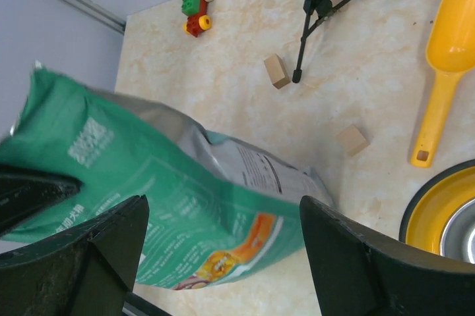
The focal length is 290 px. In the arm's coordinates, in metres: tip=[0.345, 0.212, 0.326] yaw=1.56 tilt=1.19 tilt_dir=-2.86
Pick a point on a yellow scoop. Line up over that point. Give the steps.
Yellow scoop: pixel (468, 18)
Going straight down, the gripper lands at: (354, 215)
Gap right in the image ≈ 0.151 m
Gap up in the image ≈ 0.211 m
Image right, in the arm's axes = (cos(yaw), sin(yaw)) = (cos(1.56), sin(1.56)) = (0.011, 1.000)
Image up, in the arm's axes = (-sin(yaw), cos(yaw)) = (-1.000, 0.011)
Move = gap right × image right + gap up × image up = 0.151 × (0.011, 1.000) + 0.211 × (-1.000, 0.011) = (-0.209, 0.153) m
Goal = tip + move = (0.345, 0.212) + (-0.209, 0.153) = (0.136, 0.365) m
Distance to move = √((-0.209)² + 0.153²) = 0.259 m
Already lined up (within 0.02 m)? 0.259 ≥ 0.02, so no
